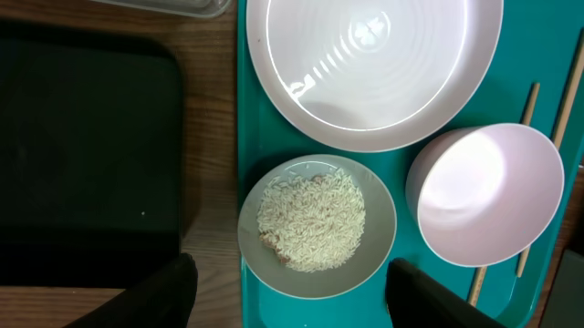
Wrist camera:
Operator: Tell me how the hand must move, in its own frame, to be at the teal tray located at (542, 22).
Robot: Right: 20.5 cm, up: 7.1 cm, forward: 19.8 cm
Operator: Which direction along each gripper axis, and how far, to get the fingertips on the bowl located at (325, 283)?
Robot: Right: 2.8 cm, down: 12.6 cm, forward: 10.7 cm
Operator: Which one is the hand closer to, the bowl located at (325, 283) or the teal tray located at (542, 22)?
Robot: The bowl
